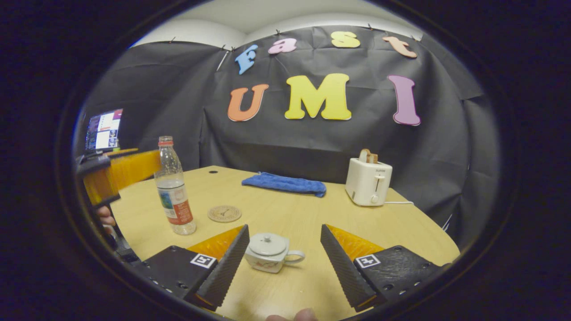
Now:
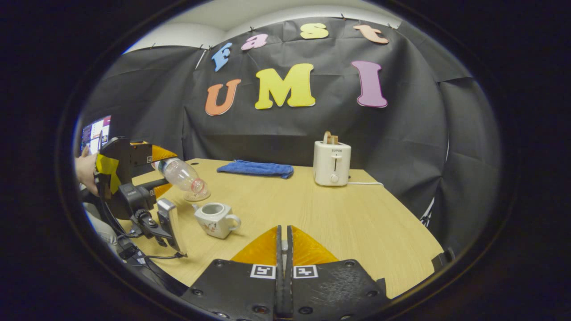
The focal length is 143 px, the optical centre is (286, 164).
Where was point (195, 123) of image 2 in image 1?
[215, 128]
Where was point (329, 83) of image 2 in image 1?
[365, 97]
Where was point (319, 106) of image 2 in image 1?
[354, 121]
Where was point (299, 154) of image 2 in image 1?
[330, 170]
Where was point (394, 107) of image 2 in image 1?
[425, 125]
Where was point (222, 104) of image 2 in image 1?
[247, 110]
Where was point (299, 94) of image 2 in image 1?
[334, 106]
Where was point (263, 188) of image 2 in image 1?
[301, 208]
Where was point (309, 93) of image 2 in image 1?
[345, 106]
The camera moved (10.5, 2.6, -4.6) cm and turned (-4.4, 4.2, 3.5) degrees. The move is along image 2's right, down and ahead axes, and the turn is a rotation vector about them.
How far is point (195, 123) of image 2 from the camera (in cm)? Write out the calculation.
In image 1: (215, 128)
Lens distortion: too large to triangulate
Depth ≈ 92.2 cm
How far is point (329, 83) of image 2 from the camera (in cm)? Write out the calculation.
In image 1: (365, 97)
Lens distortion: too large to triangulate
Depth ≈ 59.1 cm
